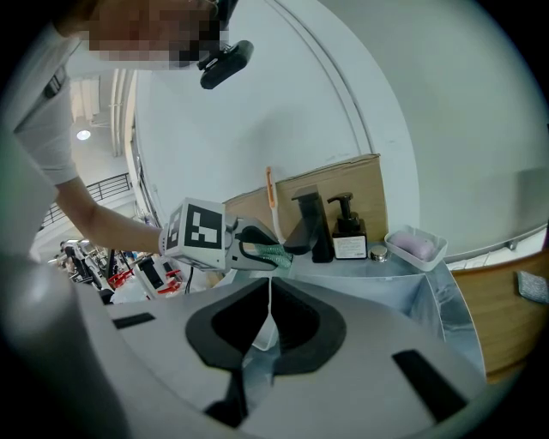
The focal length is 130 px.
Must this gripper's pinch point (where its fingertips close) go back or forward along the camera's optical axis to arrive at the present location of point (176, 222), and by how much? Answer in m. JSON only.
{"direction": "forward", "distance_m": 0.030}

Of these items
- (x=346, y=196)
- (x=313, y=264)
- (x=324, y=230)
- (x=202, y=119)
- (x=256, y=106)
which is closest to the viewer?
(x=346, y=196)

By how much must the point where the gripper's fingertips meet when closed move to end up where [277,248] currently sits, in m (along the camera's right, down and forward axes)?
(0.013, 0.010, 0.151)

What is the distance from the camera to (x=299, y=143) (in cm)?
32.5

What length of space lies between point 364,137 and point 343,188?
132 millimetres

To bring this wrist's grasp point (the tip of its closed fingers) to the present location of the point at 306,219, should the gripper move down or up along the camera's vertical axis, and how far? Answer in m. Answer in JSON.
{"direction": "up", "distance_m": 0.048}

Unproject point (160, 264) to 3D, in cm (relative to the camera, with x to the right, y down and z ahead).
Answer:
(-90.9, 37.8, 80.3)

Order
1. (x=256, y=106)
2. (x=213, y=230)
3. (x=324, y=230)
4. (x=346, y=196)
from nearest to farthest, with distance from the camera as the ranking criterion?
(x=213, y=230) → (x=346, y=196) → (x=324, y=230) → (x=256, y=106)

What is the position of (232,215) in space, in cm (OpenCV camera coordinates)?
(-6.6, -0.3, 19.5)

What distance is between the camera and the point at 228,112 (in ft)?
1.289

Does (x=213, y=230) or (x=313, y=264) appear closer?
(x=213, y=230)

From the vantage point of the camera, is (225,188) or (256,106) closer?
(256,106)

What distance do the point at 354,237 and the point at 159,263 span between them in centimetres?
125.6

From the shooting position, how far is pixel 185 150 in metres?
0.609

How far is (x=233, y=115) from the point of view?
0.388 meters

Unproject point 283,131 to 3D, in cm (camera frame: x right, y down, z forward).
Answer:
(2.6, -24.7, 33.3)

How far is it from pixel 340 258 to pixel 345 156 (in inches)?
9.66

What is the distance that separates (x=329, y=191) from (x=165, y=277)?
3.206 ft

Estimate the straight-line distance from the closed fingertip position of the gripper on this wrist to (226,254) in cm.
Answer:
10.5

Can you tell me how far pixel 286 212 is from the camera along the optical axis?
0.392 m

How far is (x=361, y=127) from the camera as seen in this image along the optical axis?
22.8 centimetres

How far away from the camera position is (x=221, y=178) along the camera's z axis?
0.528 meters

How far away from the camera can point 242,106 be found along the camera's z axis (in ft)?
1.179

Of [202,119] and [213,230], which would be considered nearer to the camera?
[213,230]

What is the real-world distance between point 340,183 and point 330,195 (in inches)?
1.53

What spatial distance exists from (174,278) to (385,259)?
94.3cm

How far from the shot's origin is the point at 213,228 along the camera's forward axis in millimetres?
157
